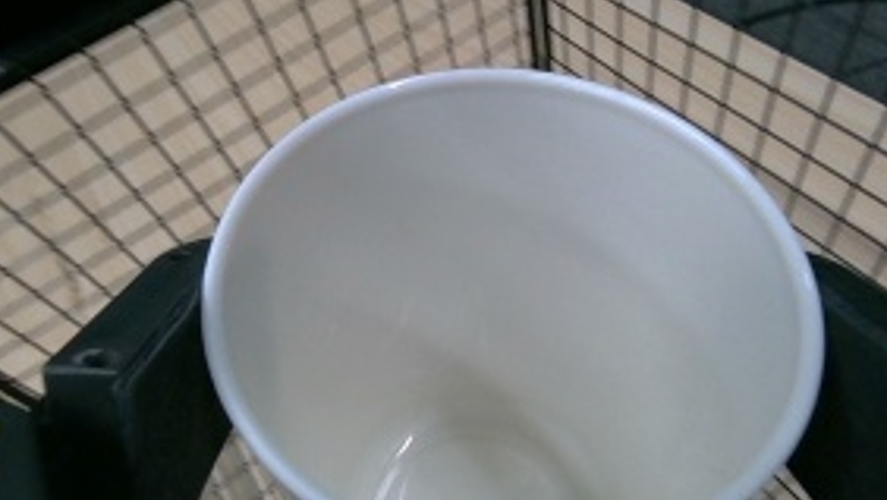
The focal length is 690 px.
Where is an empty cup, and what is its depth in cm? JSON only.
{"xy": [511, 322], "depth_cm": 12.4}
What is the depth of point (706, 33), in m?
0.341
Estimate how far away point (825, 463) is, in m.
0.075
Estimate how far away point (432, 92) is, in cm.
9.0
